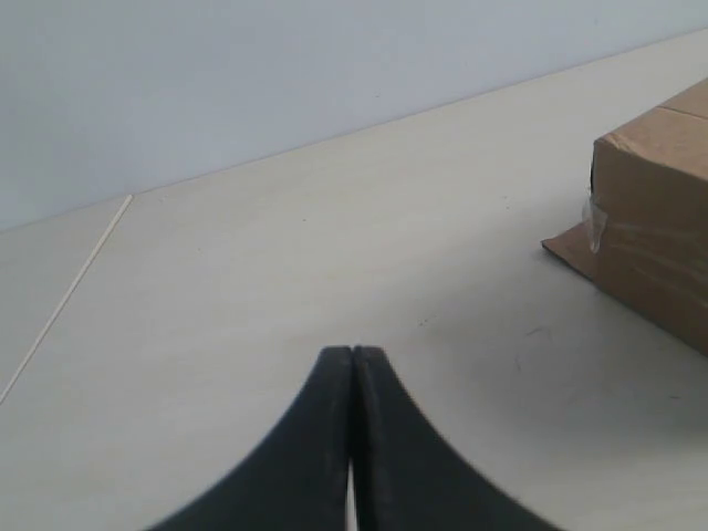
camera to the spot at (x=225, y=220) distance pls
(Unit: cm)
The spot at (x=225, y=220) sits about 57.8 cm away.
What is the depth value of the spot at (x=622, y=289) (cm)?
The spot at (x=622, y=289) sits about 32.0 cm away.
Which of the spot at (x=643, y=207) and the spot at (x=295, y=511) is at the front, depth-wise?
The spot at (x=295, y=511) is nearer.
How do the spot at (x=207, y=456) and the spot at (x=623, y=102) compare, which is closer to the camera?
The spot at (x=207, y=456) sits closer.
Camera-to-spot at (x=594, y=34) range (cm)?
Around 61.0 cm.
